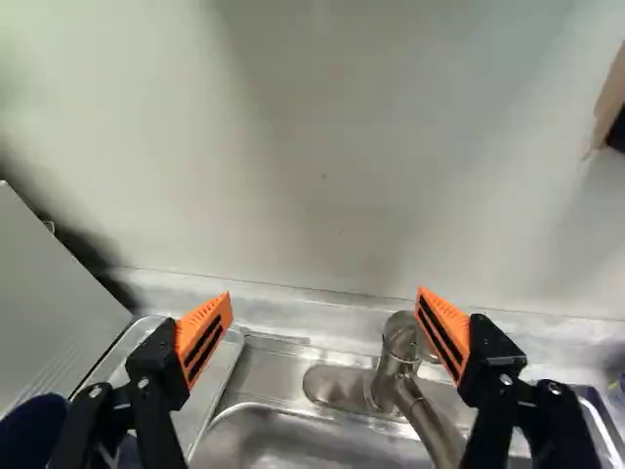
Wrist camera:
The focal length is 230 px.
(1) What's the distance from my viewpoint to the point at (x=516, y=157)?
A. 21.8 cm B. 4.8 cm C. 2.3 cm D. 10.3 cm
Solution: A
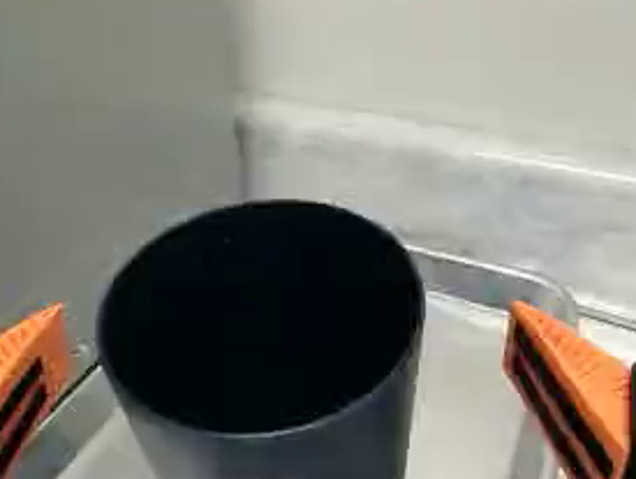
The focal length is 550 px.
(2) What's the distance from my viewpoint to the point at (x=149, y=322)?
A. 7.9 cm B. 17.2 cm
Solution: B
